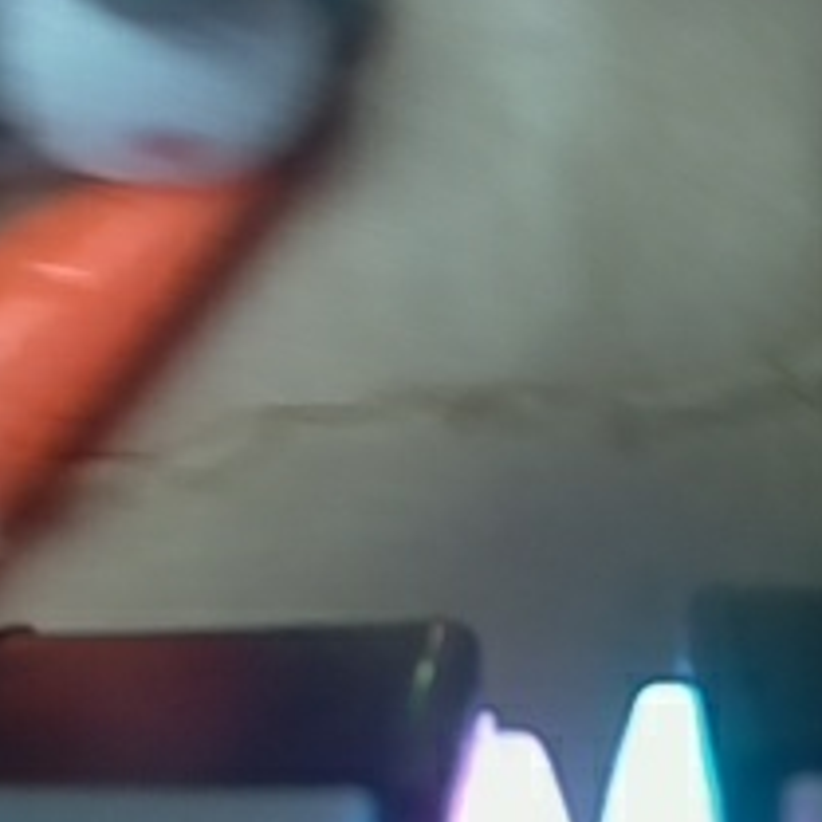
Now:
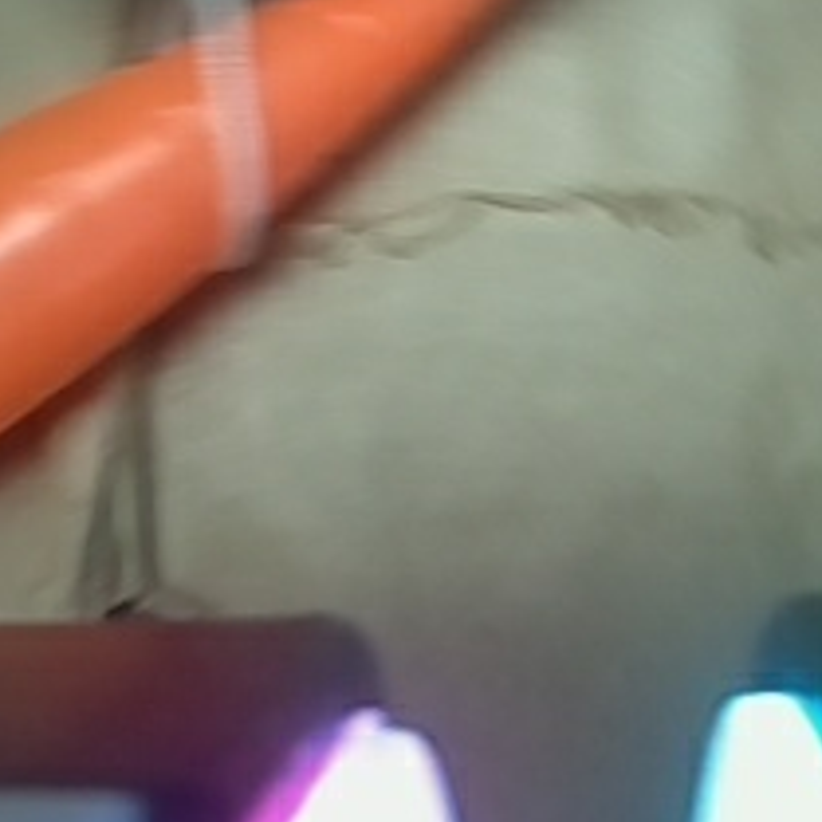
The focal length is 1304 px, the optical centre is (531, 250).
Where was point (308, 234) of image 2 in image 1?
[93, 474]
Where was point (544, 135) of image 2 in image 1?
[344, 330]
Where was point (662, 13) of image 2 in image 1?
[473, 167]
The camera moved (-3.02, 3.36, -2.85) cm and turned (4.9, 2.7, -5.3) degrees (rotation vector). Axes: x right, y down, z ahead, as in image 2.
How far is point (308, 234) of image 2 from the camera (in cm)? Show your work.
Same point in image 1: (93, 474)
Lens distortion: small
Without the rotation = (93, 474) rotated by (-4.9, -2.7, 5.3) degrees = (-10, 550)
Disparity in x = -10 - 308 = -318 px
Pixels from centre = -10 - 531 = -541 px
Depth = (focal length * move right - pixels from centre * move ahead) / disparity = (1304 * (-3.02) - (-541) * (-2.85)) / (-318) = (-3938.08 - 1541.85) / (-318) = -5479.93 / (-318) = 17.2 cm
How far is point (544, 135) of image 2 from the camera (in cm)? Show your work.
Same point in image 1: (344, 330)
Lens distortion: small
Without the rotation = (344, 330) rotated by (-4.9, -2.7, 5.3) degrees = (267, 423)
Disparity in y = 423 - 135 = 288 px
Pixels from centre = 423 - 250 = 173 px
Depth = (focal length * move down - pixels from centre * move ahead) / disparity = (1304 * 3.36 - 173 * (-2.85)) / 288 = (4381.44 - (-493.05)) / 288 = 4874.49 / 288 = 16.9 cm
